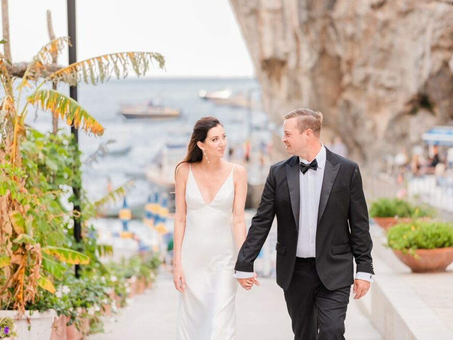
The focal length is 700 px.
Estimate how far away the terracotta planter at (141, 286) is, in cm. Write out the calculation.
Edge pixels: (141, 277), (140, 294)
Physical span ≈ 28.2 cm
Span in pixels = √((141 − 140)² + (294 − 277)²) = 17 px
Depth = focal length × physical span ÷ span in pixels = 700 × 28.2 ÷ 17 = 1161.2 cm
